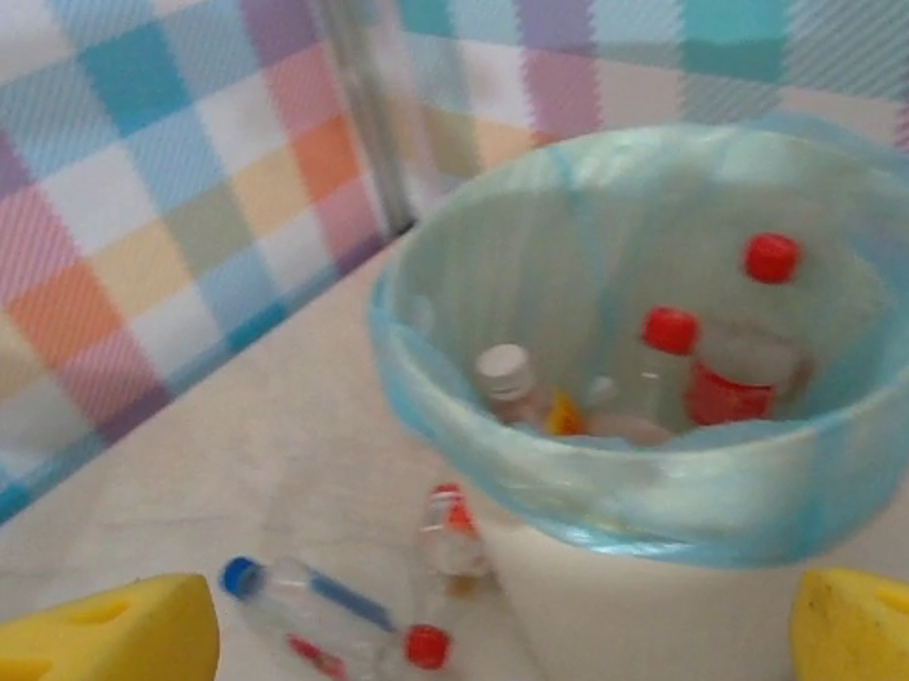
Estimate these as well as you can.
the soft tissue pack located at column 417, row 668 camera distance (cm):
Not visible
